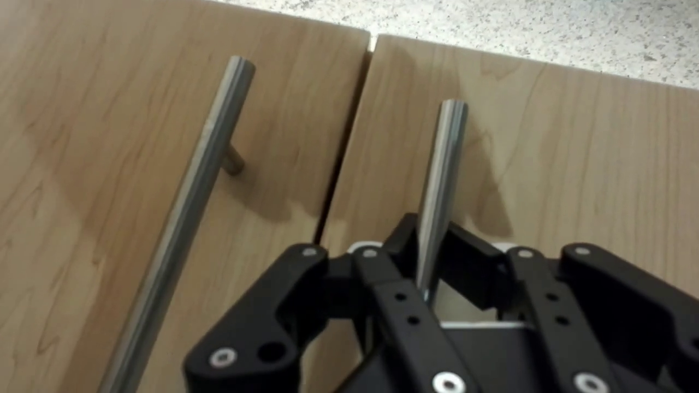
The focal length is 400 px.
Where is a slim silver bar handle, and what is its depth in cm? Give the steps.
Pixel: (444, 159)
Endpoints: (422, 197), (452, 203)
Span in pixels = √((452 − 422)² + (203 − 197)²) = 31 px
True span ≈ 1.1 cm
Distance from the camera = focal length × true span ÷ span in pixels = 400 × 1.1 ÷ 31 = 14.2 cm
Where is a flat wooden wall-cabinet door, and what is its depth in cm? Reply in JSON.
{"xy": [580, 179], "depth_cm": 18.0}
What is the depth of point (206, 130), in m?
0.160
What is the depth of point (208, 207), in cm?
18.4
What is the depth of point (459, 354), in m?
0.076
